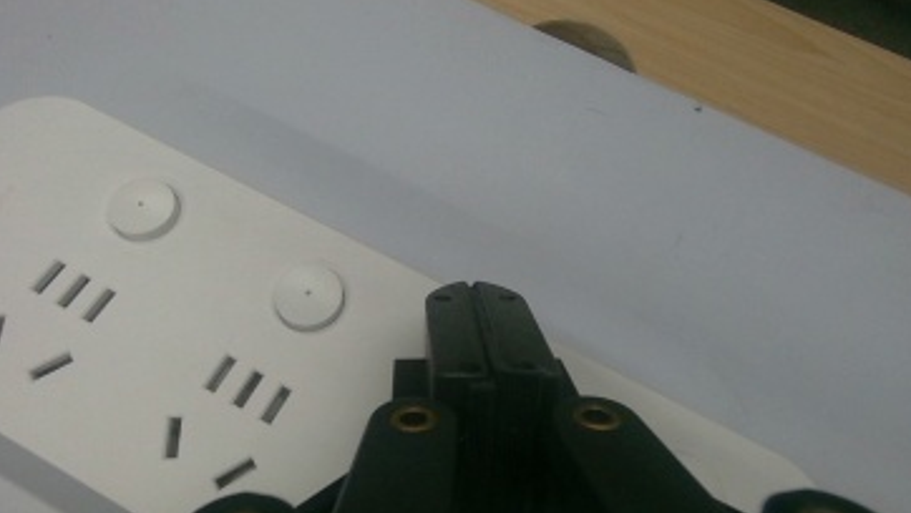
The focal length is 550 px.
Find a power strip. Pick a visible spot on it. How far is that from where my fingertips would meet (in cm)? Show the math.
Where the fingertips would meet: pixel (452, 328), depth: about 11.2 cm
Power strip: pixel (127, 310), depth: about 10.9 cm
Forward = object depth - fingertip depth = 10.9 - 11.2 = -0.3 cm
Right of the fingertips: about -6.5 cm
Down from the fingertips: about -0.4 cm
Total distance = sqrt(forward^2 + right^2 + down^2) = sqrt((-0.3)^2 + (-6.5)^2 + (-0.4)^2) = 6.5 cm
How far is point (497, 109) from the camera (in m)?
0.178
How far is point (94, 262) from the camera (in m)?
0.112
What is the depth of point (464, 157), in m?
0.170
